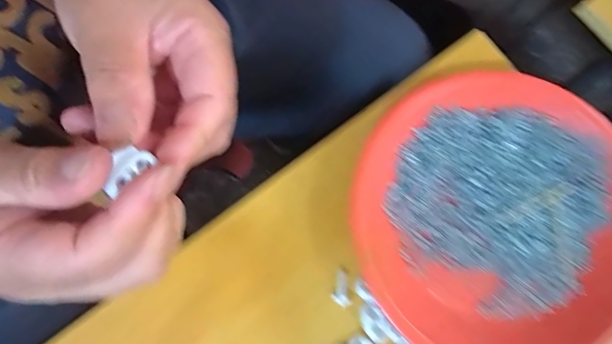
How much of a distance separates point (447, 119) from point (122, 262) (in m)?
0.221

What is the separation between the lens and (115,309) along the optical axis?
0.880ft

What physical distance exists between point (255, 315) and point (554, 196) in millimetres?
215

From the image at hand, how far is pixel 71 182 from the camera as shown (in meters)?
0.148

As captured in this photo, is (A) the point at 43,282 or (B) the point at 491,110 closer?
(A) the point at 43,282

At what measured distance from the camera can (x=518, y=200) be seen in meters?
0.279

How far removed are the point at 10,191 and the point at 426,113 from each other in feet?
0.766

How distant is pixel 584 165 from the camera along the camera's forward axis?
282 millimetres

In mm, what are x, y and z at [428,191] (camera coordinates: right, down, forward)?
(84, 14, 283)

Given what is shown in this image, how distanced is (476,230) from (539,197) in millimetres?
48

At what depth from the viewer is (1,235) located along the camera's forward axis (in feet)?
0.494

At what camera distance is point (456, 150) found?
285 millimetres

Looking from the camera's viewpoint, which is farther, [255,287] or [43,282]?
[255,287]

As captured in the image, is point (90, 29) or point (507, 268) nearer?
point (90, 29)

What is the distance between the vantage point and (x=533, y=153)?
0.937 ft

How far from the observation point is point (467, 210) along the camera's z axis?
0.923 feet

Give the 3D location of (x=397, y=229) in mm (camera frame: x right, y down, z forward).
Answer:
(61, 39, 277)

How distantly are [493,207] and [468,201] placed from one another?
17 millimetres

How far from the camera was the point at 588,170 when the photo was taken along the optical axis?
0.922 feet

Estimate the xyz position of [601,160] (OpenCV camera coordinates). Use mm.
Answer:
(200, -8, 279)

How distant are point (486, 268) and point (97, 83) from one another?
0.815 ft
